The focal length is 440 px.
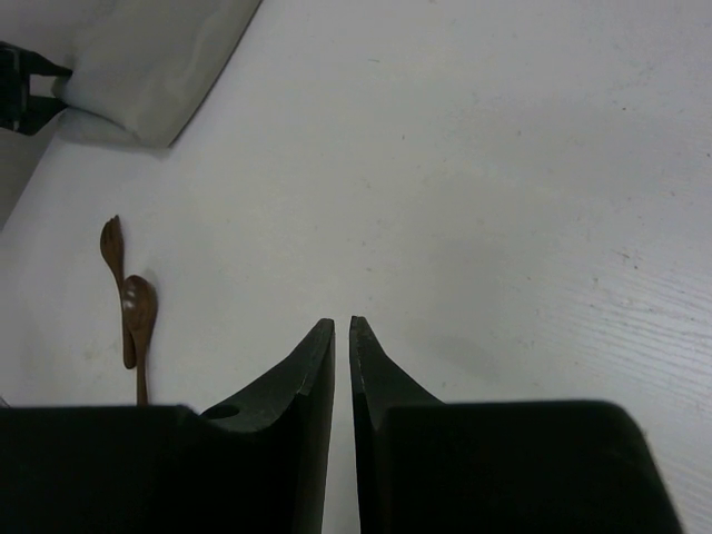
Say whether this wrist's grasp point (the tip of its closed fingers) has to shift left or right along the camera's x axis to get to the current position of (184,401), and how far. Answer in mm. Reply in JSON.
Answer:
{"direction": "left", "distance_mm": 131}

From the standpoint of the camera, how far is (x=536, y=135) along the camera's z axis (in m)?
0.281

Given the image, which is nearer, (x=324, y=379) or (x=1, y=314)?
(x=324, y=379)

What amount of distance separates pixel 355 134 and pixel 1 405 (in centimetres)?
42.7

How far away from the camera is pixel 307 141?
1.178 feet

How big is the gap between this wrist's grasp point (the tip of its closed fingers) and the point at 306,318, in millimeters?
170

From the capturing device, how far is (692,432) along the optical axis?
0.692 feet

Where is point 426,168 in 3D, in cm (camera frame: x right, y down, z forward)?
(4.8, -7.1, 30.7)

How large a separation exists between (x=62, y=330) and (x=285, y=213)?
264mm

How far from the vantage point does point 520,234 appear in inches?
10.61

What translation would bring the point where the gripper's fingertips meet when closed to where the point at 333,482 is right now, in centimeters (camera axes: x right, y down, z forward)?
(0.2, 0.7, -9.6)

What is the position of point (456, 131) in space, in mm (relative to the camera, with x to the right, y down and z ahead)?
(68, -96, 305)

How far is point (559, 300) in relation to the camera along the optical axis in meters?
0.250

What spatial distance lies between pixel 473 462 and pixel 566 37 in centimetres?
33.2

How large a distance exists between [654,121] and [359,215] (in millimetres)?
190

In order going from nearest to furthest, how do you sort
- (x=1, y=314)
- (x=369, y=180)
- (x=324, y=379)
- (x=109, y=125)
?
1. (x=324, y=379)
2. (x=369, y=180)
3. (x=109, y=125)
4. (x=1, y=314)

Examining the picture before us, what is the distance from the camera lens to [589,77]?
27.3 cm

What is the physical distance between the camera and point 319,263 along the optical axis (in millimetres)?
323

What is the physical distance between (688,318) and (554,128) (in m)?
0.135

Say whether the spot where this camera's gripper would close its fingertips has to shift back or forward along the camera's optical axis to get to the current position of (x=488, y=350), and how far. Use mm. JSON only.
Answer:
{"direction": "forward", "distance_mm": 110}

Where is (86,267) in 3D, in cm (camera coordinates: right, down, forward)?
(-27.2, -0.3, 43.6)

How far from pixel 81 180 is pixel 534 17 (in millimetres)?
469

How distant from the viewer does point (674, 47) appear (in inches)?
10.13

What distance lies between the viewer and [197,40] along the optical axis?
41.9 cm

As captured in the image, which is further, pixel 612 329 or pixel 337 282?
pixel 337 282

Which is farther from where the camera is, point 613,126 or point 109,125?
point 109,125

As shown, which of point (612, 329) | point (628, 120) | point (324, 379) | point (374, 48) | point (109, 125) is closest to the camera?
point (324, 379)
